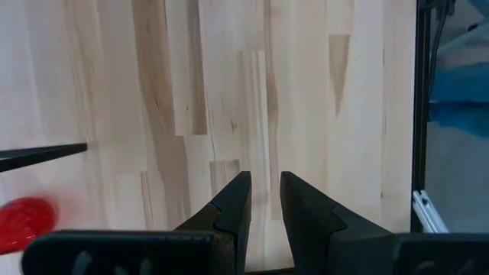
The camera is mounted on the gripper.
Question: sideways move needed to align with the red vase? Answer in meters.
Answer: left by 0.296 meters

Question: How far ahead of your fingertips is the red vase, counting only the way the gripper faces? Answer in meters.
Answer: 0.172 meters

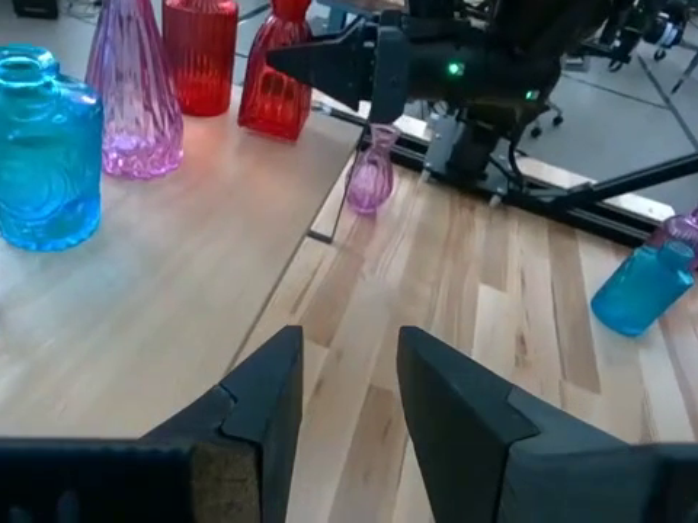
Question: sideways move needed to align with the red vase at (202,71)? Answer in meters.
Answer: left by 0.102 meters

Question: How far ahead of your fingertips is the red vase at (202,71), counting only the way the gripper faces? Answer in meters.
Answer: 0.315 meters

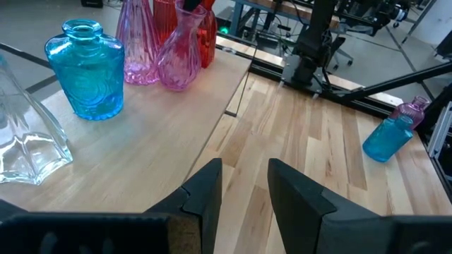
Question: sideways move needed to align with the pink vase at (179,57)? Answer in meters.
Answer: left by 0.071 meters

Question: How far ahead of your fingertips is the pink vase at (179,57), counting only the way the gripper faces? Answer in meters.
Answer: 0.204 meters

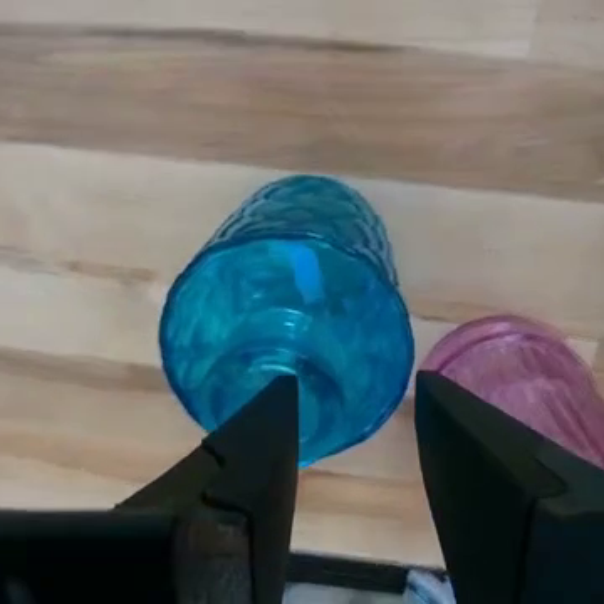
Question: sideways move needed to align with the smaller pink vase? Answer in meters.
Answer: right by 0.062 meters

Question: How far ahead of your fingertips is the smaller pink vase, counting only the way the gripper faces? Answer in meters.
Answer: 0.087 meters

